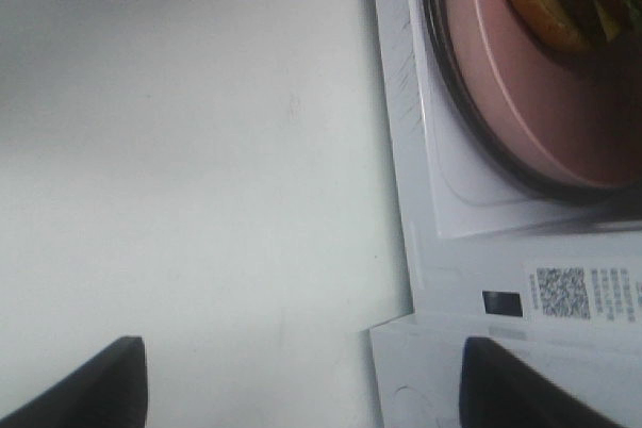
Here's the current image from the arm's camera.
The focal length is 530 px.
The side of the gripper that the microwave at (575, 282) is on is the right.
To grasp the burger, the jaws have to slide right.
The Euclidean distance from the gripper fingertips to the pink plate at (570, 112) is 28.6 centimetres.
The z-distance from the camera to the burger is 30.2 centimetres.
